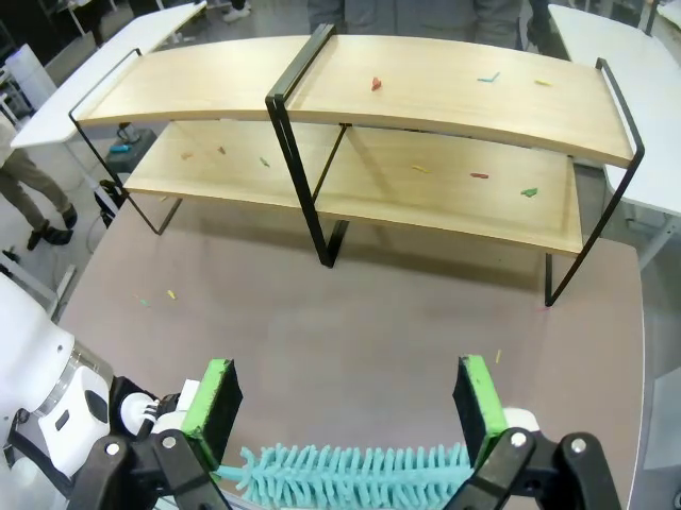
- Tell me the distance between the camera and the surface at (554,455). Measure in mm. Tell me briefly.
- Maybe 89 millimetres.
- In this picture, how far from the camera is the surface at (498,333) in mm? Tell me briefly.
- 588 millimetres, roughly.
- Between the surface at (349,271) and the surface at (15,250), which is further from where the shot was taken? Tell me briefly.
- The surface at (15,250) is deeper.
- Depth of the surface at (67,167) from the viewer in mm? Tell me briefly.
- 2539 millimetres.
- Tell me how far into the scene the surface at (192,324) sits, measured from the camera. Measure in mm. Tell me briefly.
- The surface at (192,324) sits about 679 millimetres away.
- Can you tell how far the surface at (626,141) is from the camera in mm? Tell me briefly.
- 325 millimetres from the camera.
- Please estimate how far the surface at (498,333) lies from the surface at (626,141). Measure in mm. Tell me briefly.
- 367 millimetres or so.
